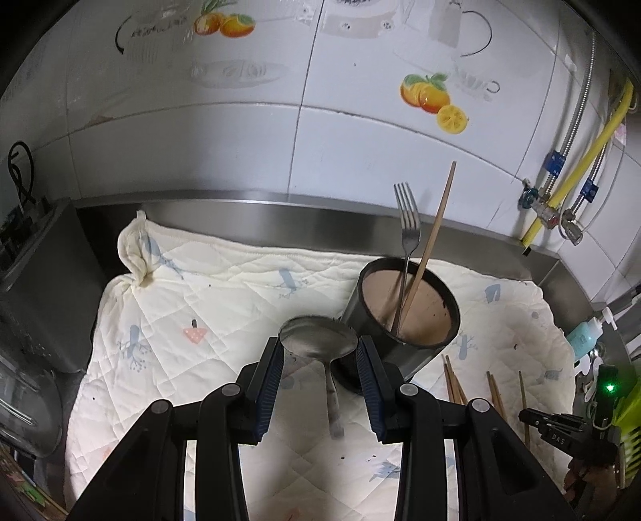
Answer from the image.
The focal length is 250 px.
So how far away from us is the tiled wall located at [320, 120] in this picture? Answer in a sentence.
I'd say 22.6 cm.
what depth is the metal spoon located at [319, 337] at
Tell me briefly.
12.9 cm, roughly.
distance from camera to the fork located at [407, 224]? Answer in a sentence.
I'd say 24.5 cm.
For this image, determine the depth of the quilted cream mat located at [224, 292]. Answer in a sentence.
That's 30.4 cm.
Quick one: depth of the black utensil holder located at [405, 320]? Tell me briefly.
Estimated at 26.9 cm.
